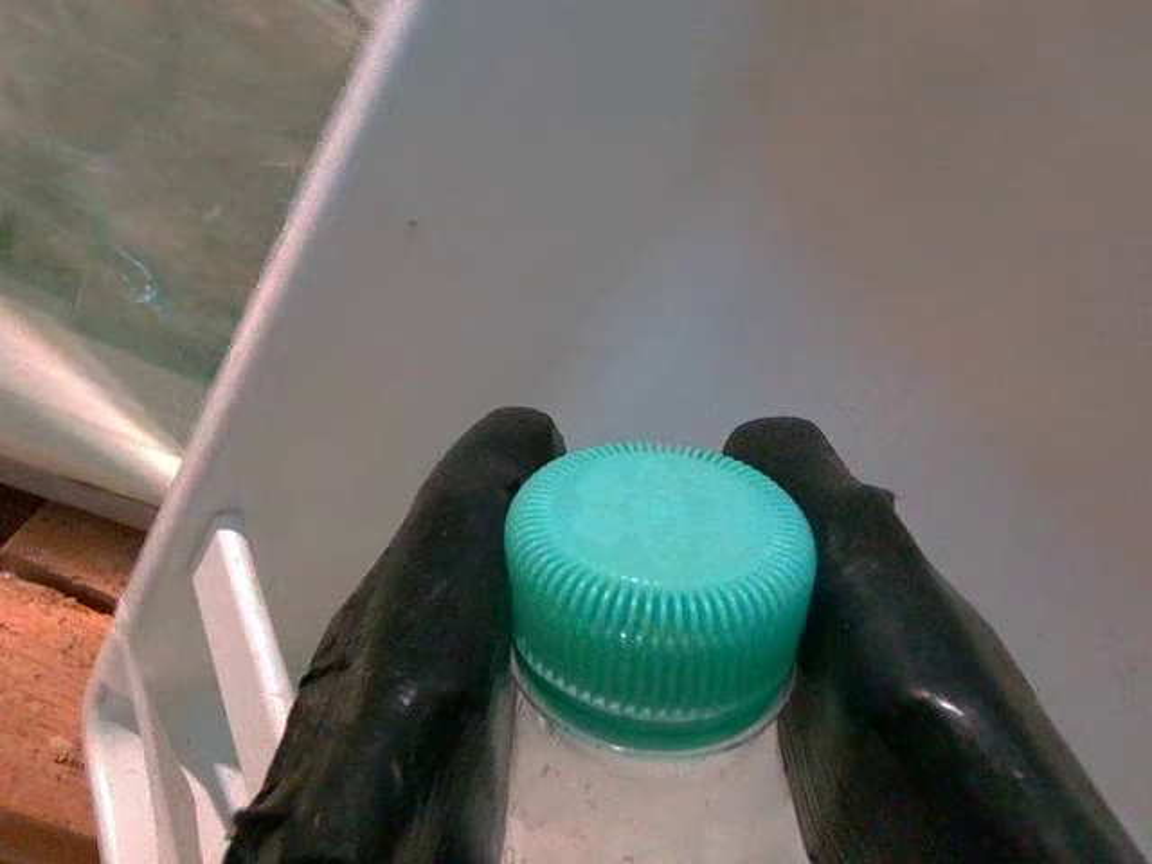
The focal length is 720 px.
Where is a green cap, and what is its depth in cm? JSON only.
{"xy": [661, 562], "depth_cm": 6.4}
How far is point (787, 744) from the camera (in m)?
0.072
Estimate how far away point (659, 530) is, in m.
0.067
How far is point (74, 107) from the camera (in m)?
0.327
